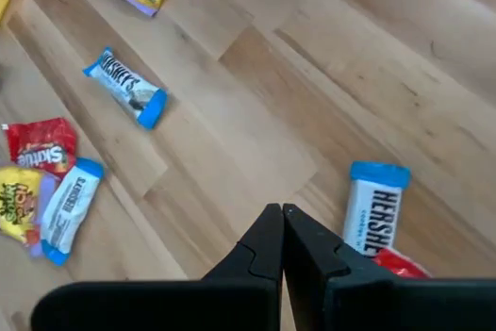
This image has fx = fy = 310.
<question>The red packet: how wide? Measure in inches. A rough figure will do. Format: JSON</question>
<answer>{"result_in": 2}</answer>
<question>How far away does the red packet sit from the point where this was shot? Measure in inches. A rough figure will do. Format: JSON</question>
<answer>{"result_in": 11}</answer>
